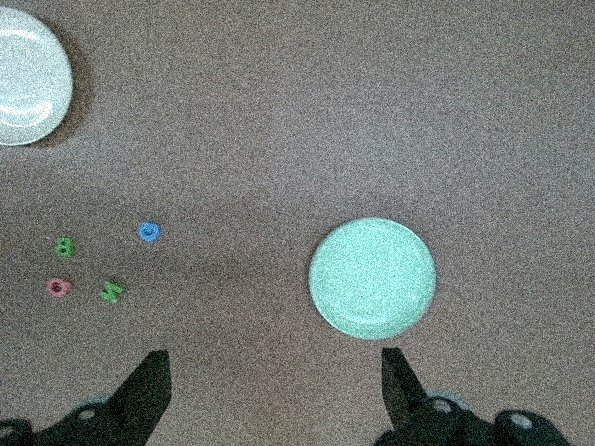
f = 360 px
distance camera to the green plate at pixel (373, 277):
590 mm
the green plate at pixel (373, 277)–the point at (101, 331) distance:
470 mm
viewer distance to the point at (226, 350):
614 mm
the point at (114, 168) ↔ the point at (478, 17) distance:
610 mm
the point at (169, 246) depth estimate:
591 mm
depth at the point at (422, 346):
610 mm
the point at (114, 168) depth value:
574 mm
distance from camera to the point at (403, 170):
571 mm
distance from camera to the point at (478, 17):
538 mm
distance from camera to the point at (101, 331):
612 mm
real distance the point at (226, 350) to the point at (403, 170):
422 mm
